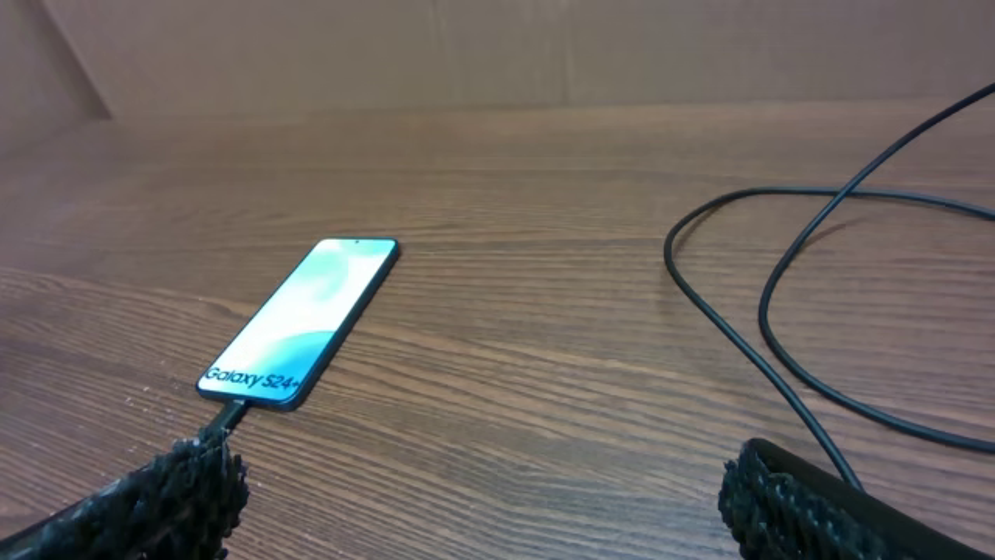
In the photo, the phone at (268, 367) is found to the left of the gripper.
From where the picture was taken, the phone at (268, 367) is about 306 mm away.
